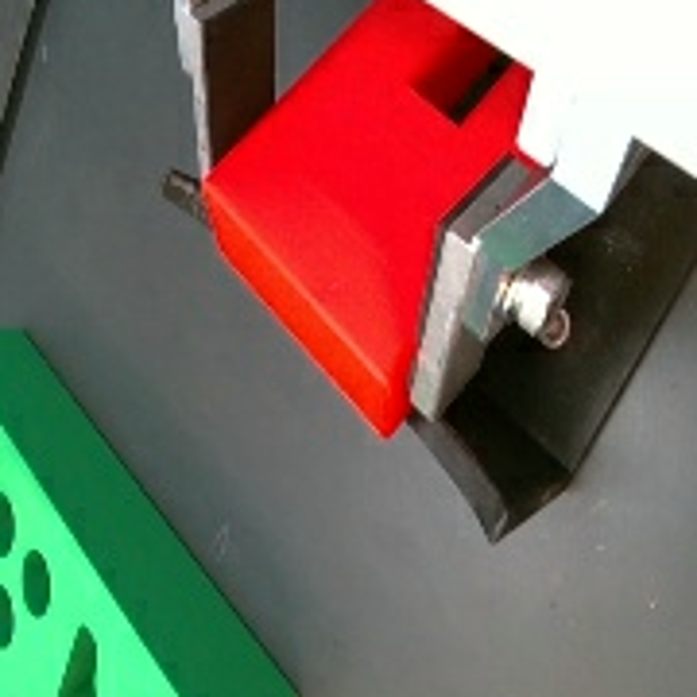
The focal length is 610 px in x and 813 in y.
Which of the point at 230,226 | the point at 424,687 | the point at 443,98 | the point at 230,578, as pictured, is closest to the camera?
the point at 230,226

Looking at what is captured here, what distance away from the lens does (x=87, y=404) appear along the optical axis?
1.006ft

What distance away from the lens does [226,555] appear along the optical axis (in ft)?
0.844

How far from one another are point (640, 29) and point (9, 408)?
28.6 centimetres

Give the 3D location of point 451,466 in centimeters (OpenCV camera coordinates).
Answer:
(2.4, 2.1, 14.3)

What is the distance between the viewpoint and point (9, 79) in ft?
1.093

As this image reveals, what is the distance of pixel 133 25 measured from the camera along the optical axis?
0.974ft

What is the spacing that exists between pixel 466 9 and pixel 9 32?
1.094ft

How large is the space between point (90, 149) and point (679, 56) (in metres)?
0.302

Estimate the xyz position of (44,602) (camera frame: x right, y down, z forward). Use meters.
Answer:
(-0.136, 0.085, 0.256)

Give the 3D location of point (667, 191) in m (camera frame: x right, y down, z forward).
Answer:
(0.087, -0.032, 0.177)

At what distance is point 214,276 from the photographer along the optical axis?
26.6 cm

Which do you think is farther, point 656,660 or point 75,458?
point 75,458

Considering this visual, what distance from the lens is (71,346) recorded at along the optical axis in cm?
31.5

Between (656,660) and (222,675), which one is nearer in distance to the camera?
(656,660)

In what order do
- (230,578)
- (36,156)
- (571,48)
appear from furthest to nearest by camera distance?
(36,156) > (230,578) > (571,48)

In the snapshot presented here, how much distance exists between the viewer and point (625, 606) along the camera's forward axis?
18.3 centimetres

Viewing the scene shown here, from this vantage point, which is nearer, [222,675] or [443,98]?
[443,98]

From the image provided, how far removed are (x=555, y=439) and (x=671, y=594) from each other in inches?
1.76

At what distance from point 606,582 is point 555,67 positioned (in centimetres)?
14.4

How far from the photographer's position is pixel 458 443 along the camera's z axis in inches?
5.69

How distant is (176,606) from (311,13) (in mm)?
186

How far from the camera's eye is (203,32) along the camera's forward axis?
0.138 m
